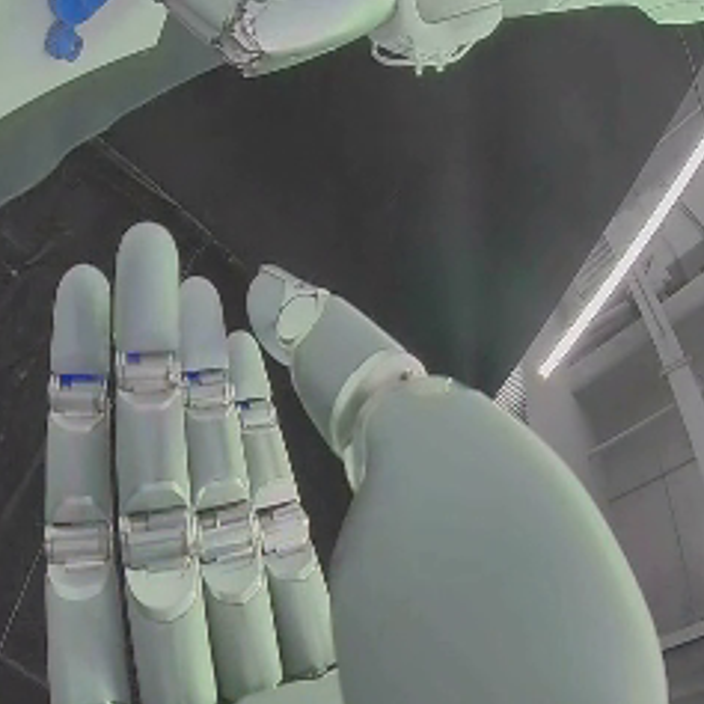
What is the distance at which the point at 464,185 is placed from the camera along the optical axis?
3.225ft

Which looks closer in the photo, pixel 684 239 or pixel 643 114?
pixel 643 114

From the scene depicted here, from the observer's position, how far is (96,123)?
333 mm

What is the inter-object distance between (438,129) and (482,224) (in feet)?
0.794

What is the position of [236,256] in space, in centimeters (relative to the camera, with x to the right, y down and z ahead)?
(-28.7, -19.5, 98.4)

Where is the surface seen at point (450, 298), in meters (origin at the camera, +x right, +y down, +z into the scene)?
(0.274, -0.123, 1.116)

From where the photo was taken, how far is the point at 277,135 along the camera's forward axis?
2.851ft

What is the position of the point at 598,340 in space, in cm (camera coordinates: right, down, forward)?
(185.5, -12.8, 272.8)

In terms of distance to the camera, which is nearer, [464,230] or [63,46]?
[63,46]

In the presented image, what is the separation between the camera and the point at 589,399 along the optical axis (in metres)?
2.627

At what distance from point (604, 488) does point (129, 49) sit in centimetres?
288.0

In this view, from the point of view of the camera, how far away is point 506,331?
47.09 inches

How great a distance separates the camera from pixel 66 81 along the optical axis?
0.818 ft

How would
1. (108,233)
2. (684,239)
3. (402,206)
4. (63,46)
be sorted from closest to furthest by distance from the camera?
(63,46) < (108,233) < (402,206) < (684,239)

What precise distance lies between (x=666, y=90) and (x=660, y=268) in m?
2.046

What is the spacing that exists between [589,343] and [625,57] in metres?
2.258

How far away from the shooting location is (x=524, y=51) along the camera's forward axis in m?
0.857

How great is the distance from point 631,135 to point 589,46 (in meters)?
0.267

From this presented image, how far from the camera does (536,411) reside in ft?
7.165

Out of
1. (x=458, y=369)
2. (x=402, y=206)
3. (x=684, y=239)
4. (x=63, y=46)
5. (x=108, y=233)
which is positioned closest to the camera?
(x=63, y=46)

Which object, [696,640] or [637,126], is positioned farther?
[696,640]

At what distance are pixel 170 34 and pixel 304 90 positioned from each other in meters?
0.510

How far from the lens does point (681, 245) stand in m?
2.419
